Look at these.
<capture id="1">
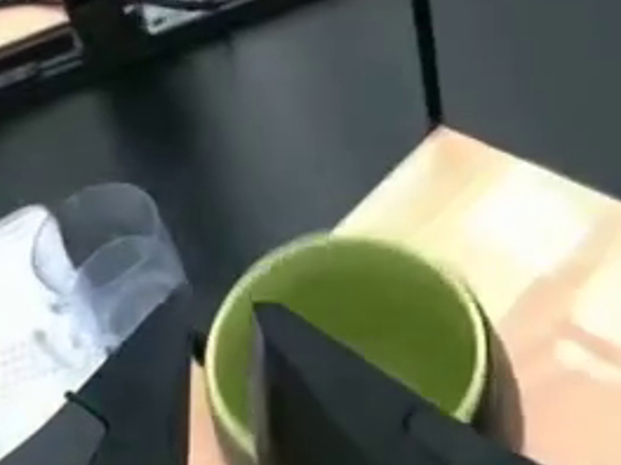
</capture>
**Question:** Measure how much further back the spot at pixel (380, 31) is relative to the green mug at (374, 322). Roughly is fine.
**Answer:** 295 millimetres

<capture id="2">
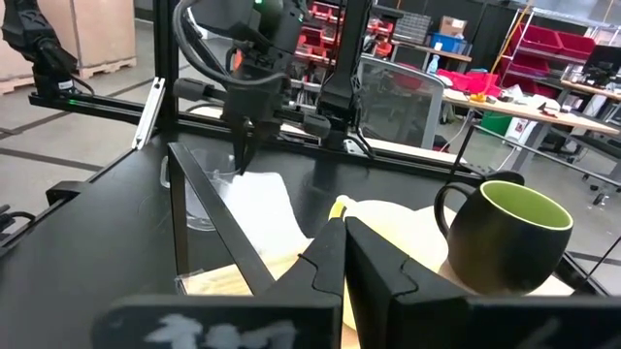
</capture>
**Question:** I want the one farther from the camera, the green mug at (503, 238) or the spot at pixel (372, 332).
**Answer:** The green mug at (503, 238)

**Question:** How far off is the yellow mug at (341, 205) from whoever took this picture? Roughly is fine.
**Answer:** 299 millimetres

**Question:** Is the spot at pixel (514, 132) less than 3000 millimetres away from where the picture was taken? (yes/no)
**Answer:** No

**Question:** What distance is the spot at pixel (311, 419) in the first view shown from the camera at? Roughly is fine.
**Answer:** 79 millimetres

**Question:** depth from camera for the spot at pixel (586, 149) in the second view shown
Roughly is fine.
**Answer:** 3328 millimetres

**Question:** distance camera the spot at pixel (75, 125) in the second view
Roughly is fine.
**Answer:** 2290 millimetres

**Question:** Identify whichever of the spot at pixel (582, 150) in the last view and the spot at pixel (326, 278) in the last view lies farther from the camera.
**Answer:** The spot at pixel (582, 150) in the last view

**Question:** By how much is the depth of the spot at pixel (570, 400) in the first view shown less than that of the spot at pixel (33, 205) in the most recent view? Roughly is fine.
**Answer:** 1178 millimetres

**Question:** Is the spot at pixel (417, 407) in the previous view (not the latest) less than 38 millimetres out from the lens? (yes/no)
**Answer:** No

